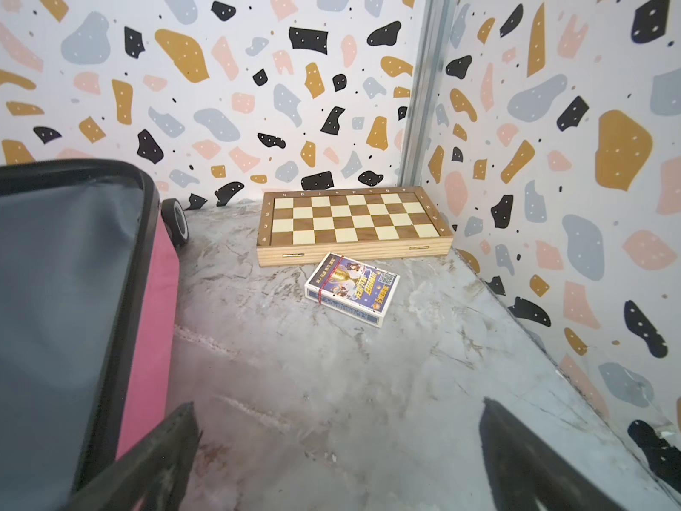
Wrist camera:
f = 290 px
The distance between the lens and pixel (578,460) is 21 centimetres.
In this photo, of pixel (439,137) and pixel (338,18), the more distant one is pixel (439,137).
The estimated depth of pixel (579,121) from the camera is 27 centimetres.
